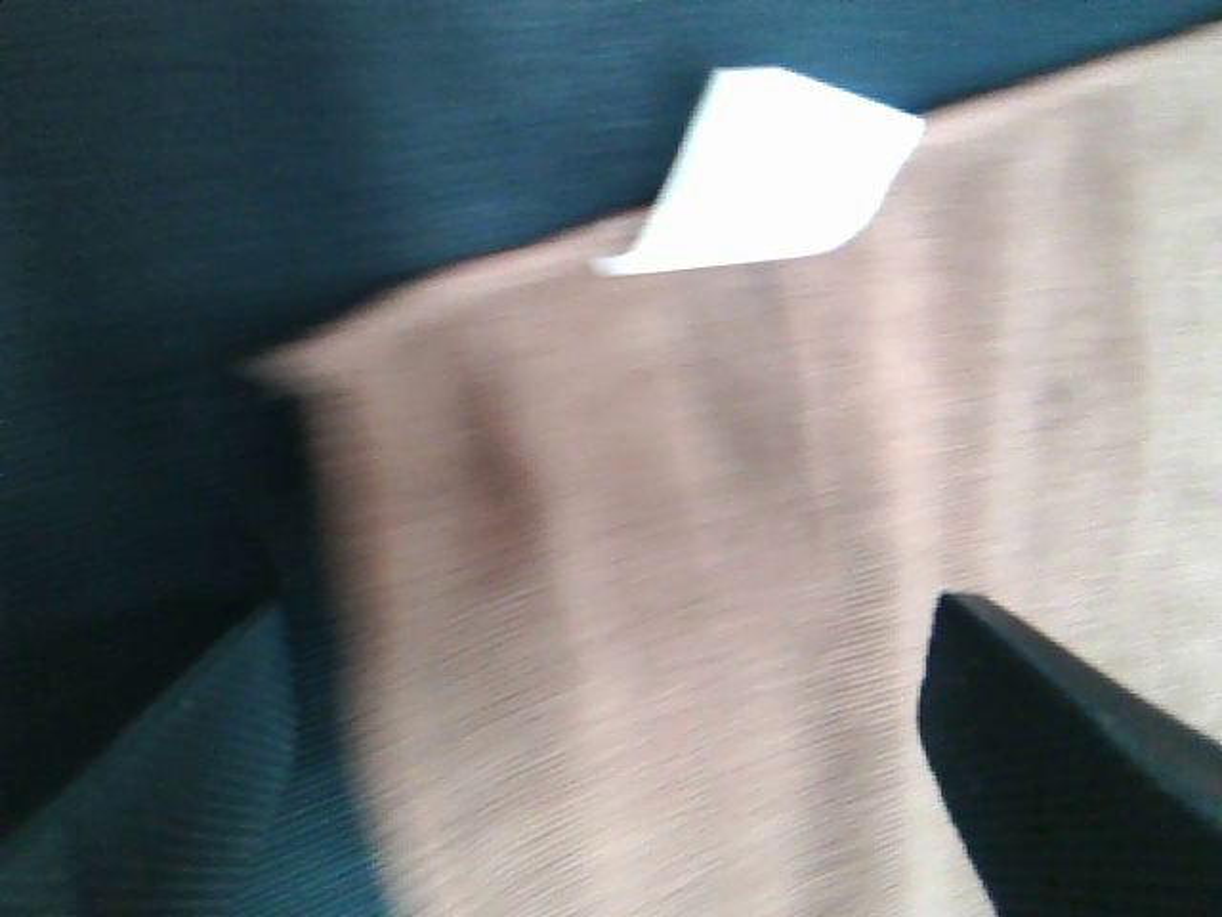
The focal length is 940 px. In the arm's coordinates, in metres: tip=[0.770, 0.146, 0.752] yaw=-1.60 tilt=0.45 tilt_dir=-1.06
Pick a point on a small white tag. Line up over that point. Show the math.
Small white tag: at (787, 163)
Where the gripper would land: (557, 618)
Gap right in the image: about 0.038 m
Gap up in the image: about 0.066 m
Image right, in the arm's axes = (cos(yaw), sin(yaw)) = (cos(-1.60), sin(-1.60)) = (-0.029, -1.000)
Image up, in the arm's axes = (-sin(yaw), cos(yaw)) = (1.000, -0.029)
Move = gap right * image right + gap up * image up = 0.038 * (-0.029, -1.000) + 0.066 * (1.000, -0.029) = (0.065, -0.040) m
Target = tip + move = (0.770, 0.146) + (0.065, -0.040) = (0.835, 0.106) m
Distance to move = sqrt(0.065^2 + (-0.040)^2) = 0.076 m
Already lined up (within 0.02 m)? 0.076 >= 0.02, so no
